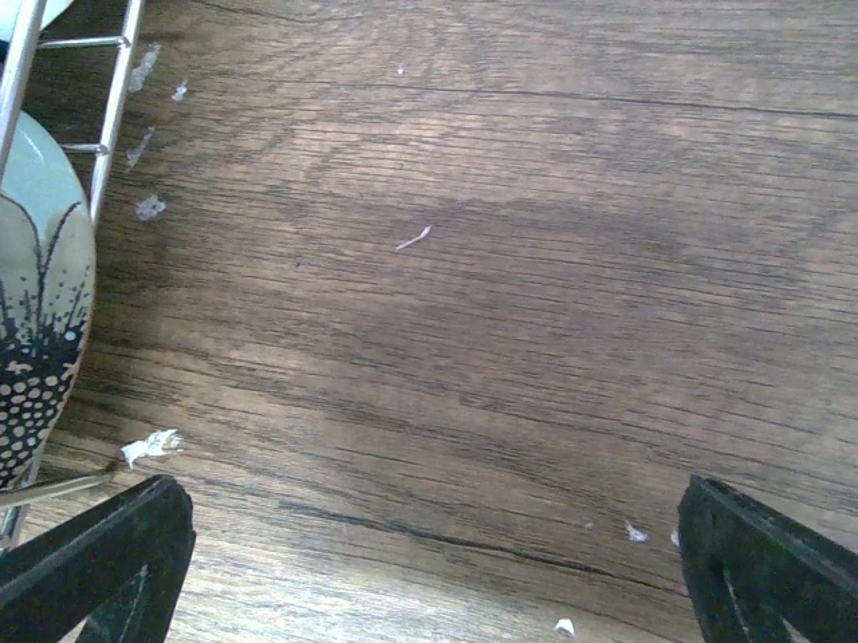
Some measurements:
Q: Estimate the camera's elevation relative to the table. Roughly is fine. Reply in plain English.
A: The camera is at 12 cm.
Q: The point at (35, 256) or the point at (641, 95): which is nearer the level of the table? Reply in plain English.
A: It's the point at (641, 95).
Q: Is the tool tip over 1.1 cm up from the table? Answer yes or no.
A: yes
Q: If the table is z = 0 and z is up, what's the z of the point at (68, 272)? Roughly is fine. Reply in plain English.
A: It's 3 cm up.
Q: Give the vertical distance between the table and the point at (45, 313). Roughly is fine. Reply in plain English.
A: It's 4 cm up.
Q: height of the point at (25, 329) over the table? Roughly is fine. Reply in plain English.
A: Its height is 4 cm.
